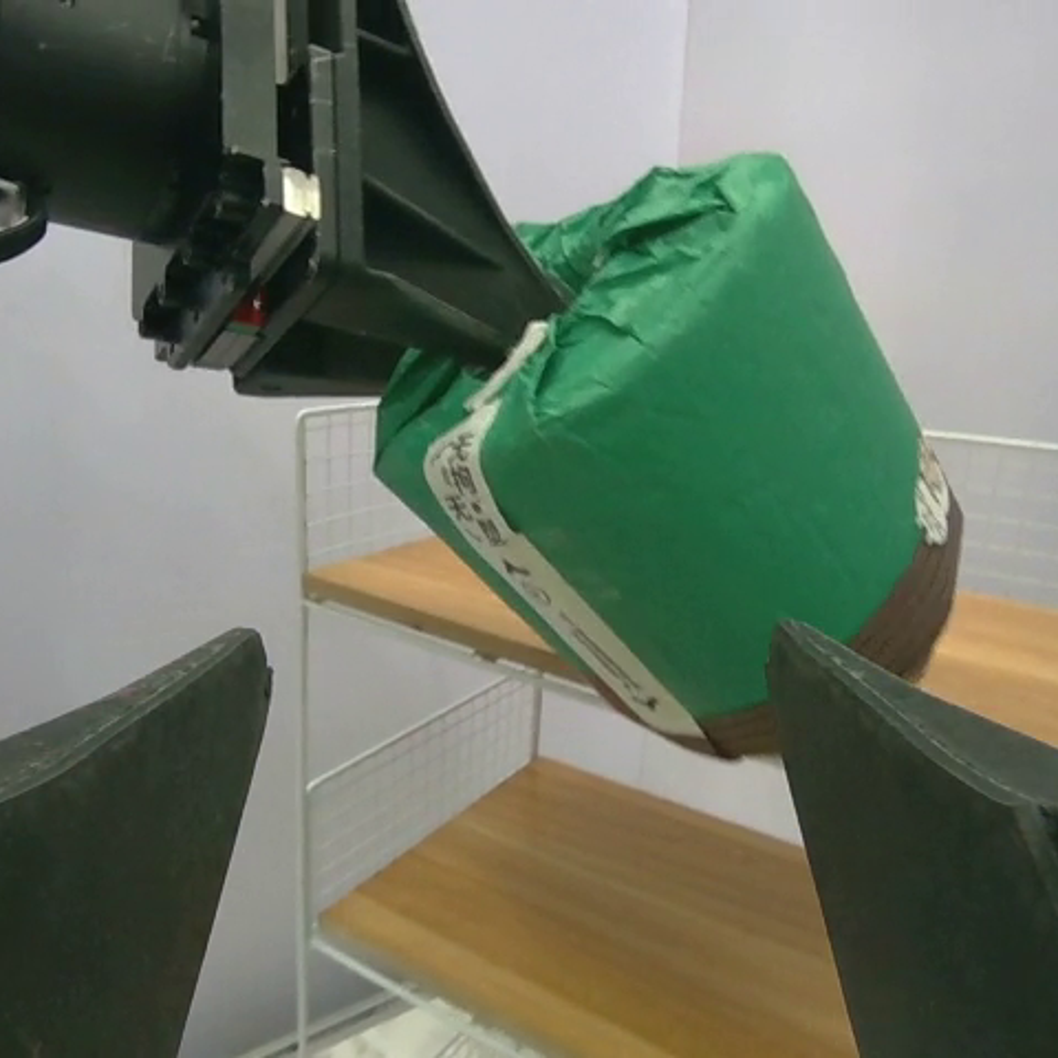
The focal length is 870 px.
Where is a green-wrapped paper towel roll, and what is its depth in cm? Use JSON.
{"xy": [691, 463], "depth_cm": 16.7}
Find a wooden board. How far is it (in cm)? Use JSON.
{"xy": [1039, 671], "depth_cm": 30.7}
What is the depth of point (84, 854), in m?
0.090
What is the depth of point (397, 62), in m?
0.191
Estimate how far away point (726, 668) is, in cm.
19.6
